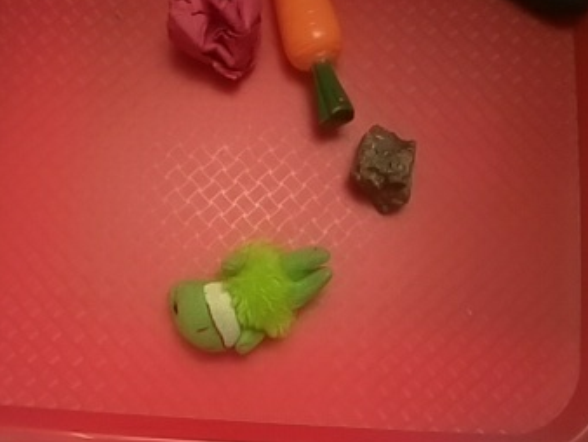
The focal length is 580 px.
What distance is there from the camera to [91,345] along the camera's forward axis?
27.1 centimetres

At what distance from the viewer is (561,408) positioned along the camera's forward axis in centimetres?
29.6

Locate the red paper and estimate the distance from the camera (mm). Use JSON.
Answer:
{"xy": [216, 21], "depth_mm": 285}

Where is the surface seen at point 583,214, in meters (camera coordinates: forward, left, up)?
(0.317, -0.151, 0.003)

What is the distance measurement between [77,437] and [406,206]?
0.200 metres

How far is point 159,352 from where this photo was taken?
0.899ft

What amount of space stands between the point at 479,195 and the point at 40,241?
0.743 ft

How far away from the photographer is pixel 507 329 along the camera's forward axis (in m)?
0.300

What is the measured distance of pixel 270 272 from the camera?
262 millimetres

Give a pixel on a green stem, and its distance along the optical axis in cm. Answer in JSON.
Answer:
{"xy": [329, 94], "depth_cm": 29.4}

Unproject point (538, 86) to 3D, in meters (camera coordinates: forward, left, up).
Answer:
(0.331, -0.131, 0.072)

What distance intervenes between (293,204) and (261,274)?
0.051 m

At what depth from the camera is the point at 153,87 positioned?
0.304 metres

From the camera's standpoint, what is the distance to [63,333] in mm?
270

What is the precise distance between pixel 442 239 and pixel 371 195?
1.71 inches

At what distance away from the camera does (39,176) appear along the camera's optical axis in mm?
286
